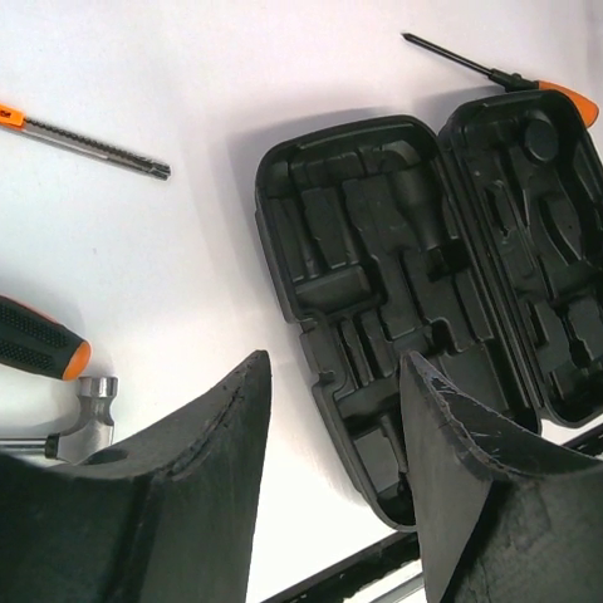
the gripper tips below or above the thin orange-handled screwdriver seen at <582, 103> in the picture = below
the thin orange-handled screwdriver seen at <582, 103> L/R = right
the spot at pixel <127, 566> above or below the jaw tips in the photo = below
